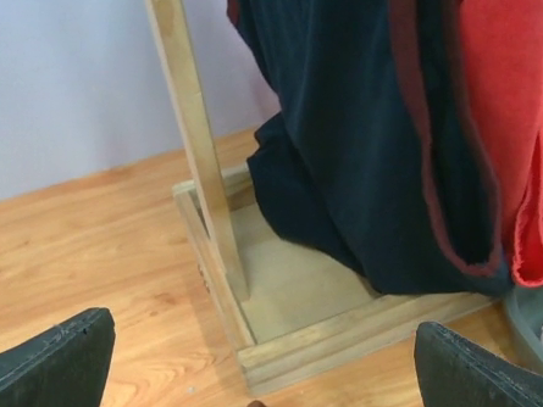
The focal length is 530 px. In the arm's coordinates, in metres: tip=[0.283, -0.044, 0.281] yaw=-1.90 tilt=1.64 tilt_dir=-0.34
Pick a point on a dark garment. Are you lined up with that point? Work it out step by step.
Dark garment: pixel (371, 171)
Going straight down, the gripper lands: below the picture
Gap right in the picture ≈ 0.054 m
Gap up in the picture ≈ 0.188 m
Picture right, in the arm's axes = (cos(yaw), sin(yaw)) = (cos(-1.90), sin(-1.90)) = (-0.323, -0.946)
Picture up, in the arm's axes = (-sin(yaw), cos(yaw)) = (0.946, -0.323)
Move = gap right × picture right + gap up × picture up = 0.054 × (-0.323, -0.946) + 0.188 × (0.946, -0.323) = (0.160, -0.112) m
Goal = tip + move = (0.283, -0.044) + (0.160, -0.112) = (0.443, -0.156) m
Length of the move = √(0.160² + (-0.112)²) = 0.195 m
Lined up (within 0.02 m)? 0.195 ≥ 0.02, so no
